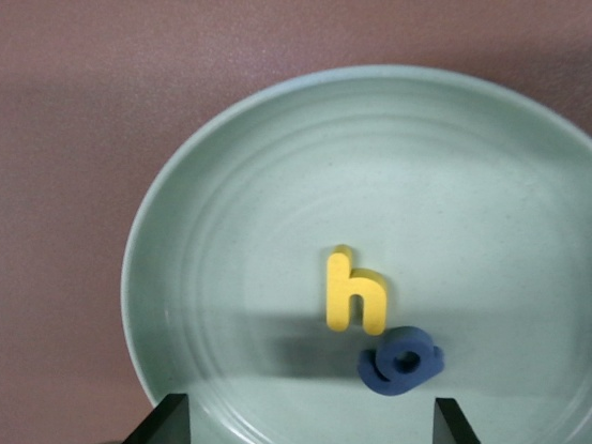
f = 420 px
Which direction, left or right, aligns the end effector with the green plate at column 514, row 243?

right

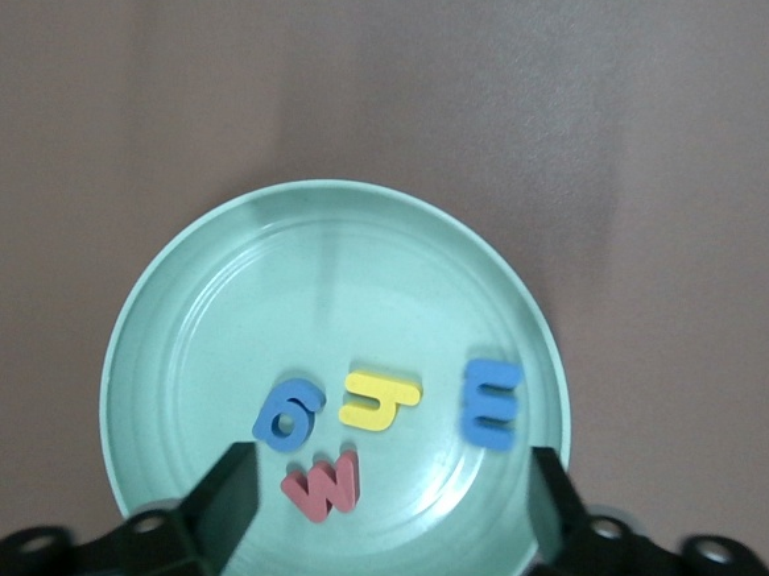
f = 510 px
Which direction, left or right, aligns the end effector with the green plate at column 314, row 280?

left

